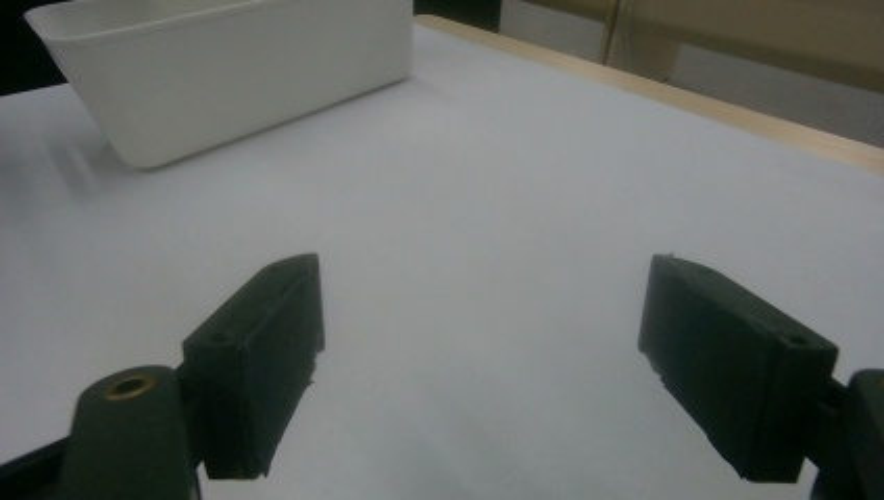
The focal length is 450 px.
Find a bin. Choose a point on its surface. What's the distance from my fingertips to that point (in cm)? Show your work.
Where the fingertips would meet: pixel (477, 275), depth ≈ 11.2 cm
Bin: pixel (230, 73), depth ≈ 32.7 cm
Forward = object depth - fingertip depth = 32.7 - 11.2 = 21.5 cm
Right of the fingertips ≈ -16.2 cm
Down from the fingertips ≈ -13.4 cm
Distance = √(forward² + right² + down²) = √(21.5² + (-16.2)² + (-13.4)²) = 30.1 cm
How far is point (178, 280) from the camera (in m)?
0.25
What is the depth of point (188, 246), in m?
0.27
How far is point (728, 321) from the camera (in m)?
0.07
